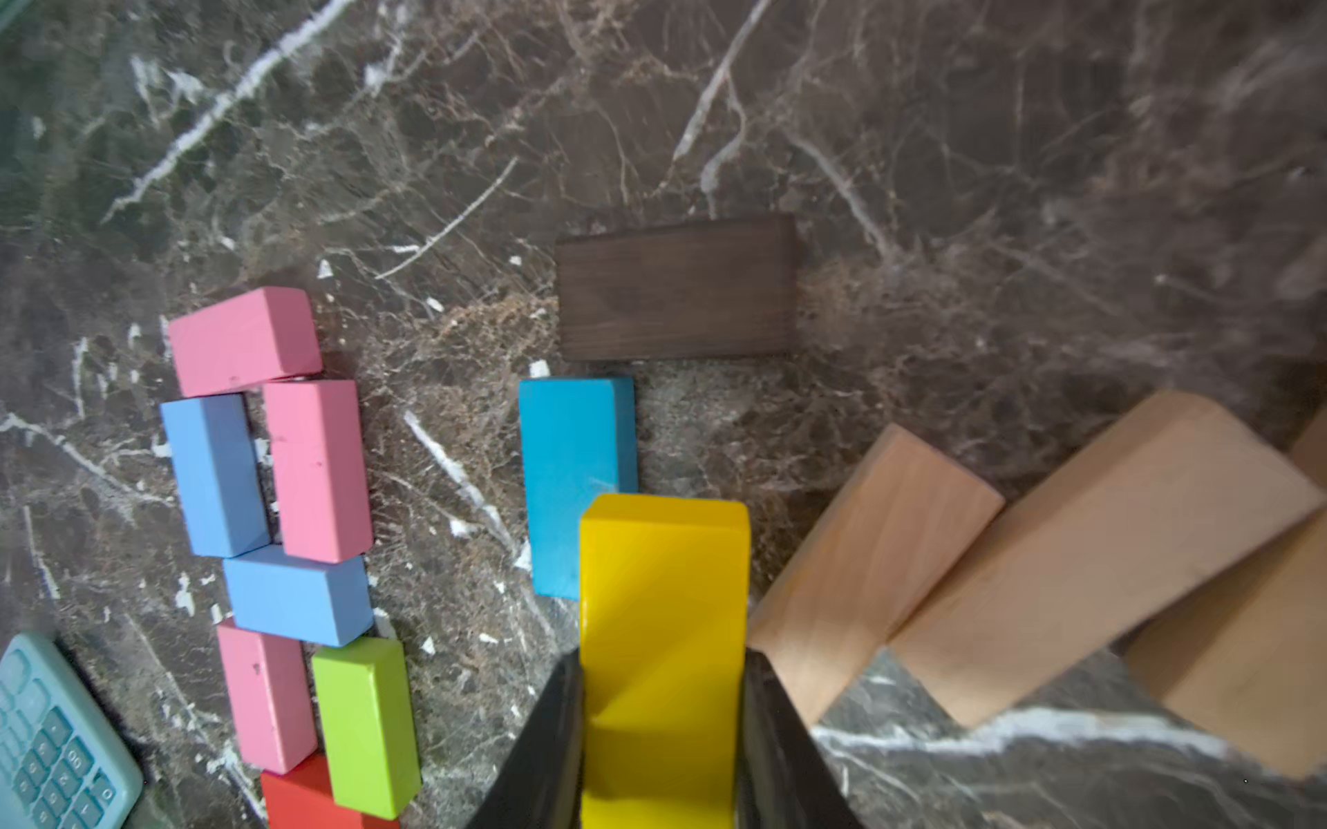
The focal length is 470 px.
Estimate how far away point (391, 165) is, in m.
0.152
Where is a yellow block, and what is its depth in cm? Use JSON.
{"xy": [662, 595], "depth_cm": 8.0}
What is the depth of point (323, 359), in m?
0.174
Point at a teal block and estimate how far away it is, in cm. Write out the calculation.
Location: (576, 458)
Endpoints: (526, 491), (638, 485)
Size in pixels = sqrt((638 - 526)^2 + (491 - 485)^2) = 112 px
Real size ≈ 3.2 cm
Distance from the camera = focal length * real size / size in pixels = 470 * 3.2 / 112 = 13.4 cm
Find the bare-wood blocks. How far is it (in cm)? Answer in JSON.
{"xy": [1099, 553], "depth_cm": 9.1}
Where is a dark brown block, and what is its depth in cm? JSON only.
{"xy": [675, 286], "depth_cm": 11.2}
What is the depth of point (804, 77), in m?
0.109
